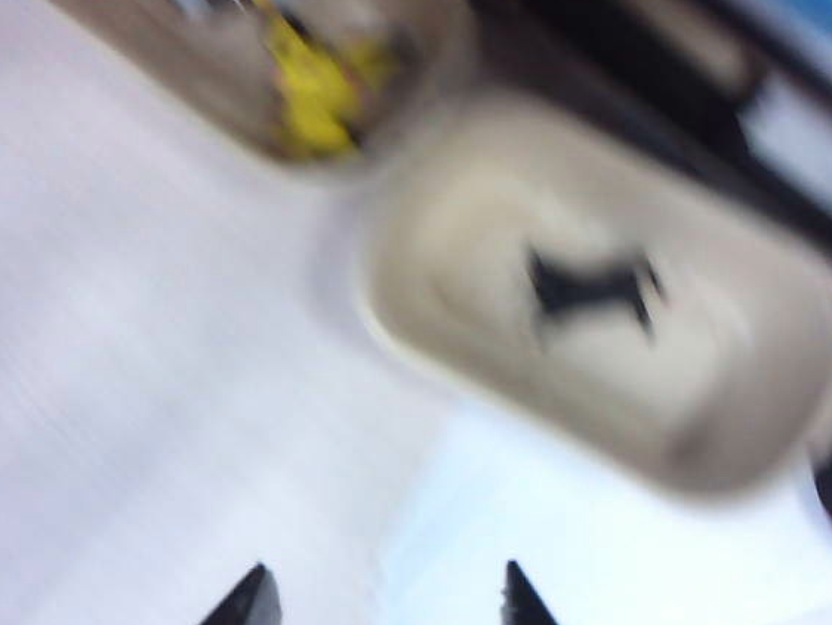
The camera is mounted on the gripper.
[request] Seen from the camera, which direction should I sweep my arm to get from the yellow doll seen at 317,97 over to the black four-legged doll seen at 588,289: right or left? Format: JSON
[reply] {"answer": "right"}
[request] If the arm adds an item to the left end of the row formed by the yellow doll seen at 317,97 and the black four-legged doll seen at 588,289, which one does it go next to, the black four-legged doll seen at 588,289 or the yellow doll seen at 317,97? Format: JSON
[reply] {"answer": "the yellow doll"}
